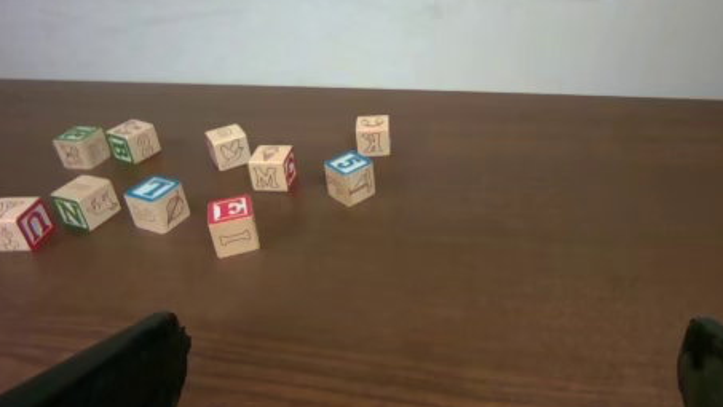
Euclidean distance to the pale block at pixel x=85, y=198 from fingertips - 39.7 cm
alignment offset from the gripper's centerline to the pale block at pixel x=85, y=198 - left: 26.5 cm, then down: 12.5 cm
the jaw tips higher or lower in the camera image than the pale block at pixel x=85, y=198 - lower
